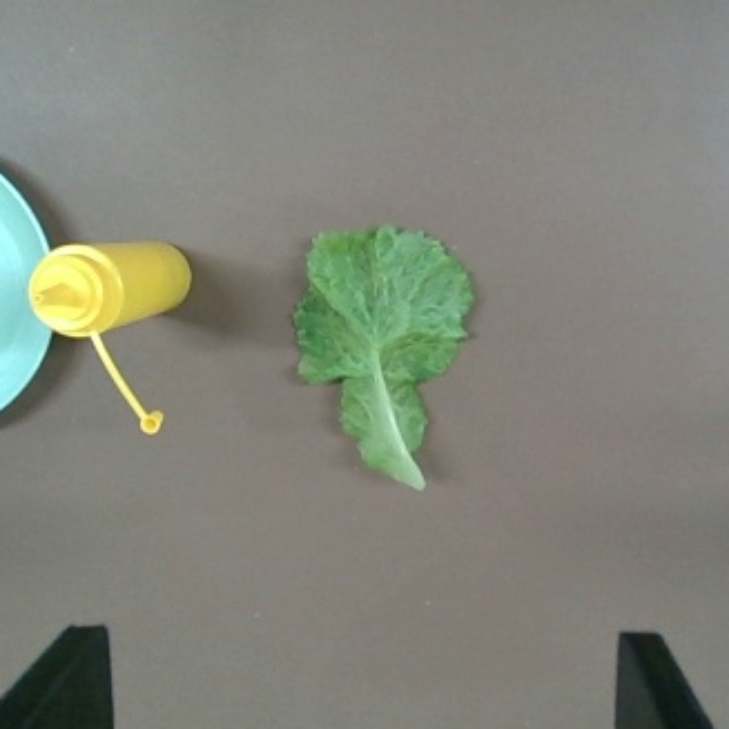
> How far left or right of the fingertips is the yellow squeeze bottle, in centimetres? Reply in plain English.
With respect to the gripper tips, the lateral displacement of the yellow squeeze bottle is 15.5 centimeters to the left.
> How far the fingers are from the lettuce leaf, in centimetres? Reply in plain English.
Distance from the fingertips to the lettuce leaf: 40.6 centimeters.
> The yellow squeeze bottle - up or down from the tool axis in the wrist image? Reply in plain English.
For pointing at the yellow squeeze bottle, the required shift in the wrist image is up.
